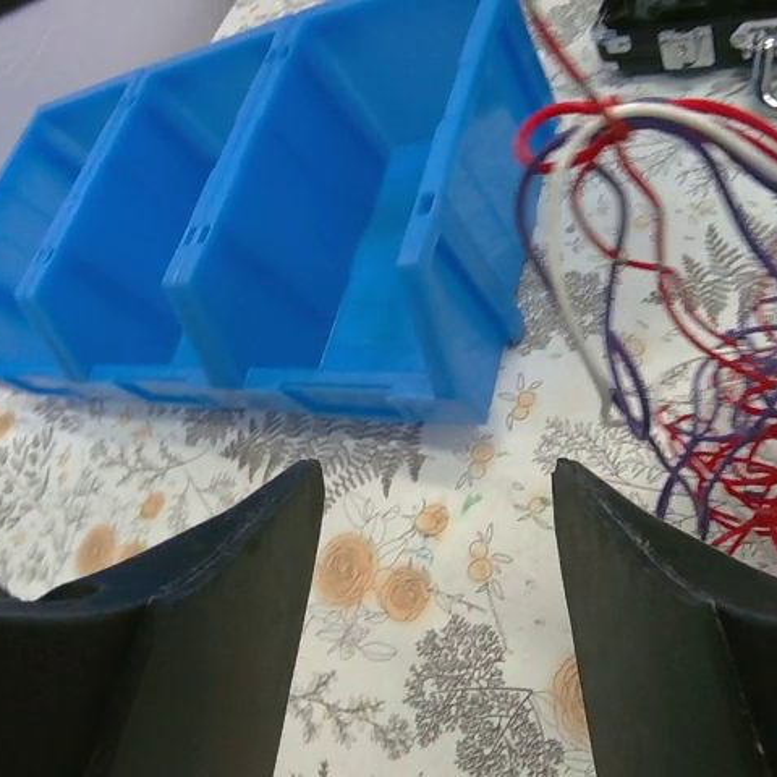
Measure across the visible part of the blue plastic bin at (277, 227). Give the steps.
Real size ≈ 24.4 cm
Edges: (224, 405), (251, 33)
Apparent size = √((251 − 224)² + (405 − 33)²) = 373 px
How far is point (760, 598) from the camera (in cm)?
7.2
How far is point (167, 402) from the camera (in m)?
0.436
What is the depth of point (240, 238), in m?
0.353
